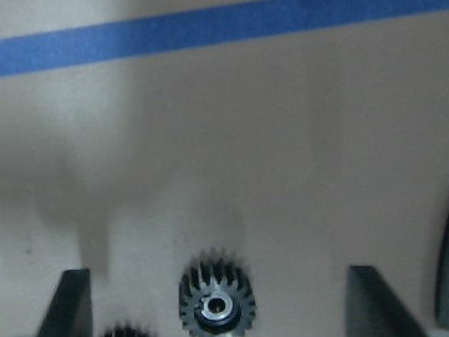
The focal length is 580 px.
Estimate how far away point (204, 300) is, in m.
0.164
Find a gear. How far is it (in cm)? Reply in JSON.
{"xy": [217, 301], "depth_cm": 16.5}
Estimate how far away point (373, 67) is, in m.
0.158
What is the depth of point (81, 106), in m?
0.159
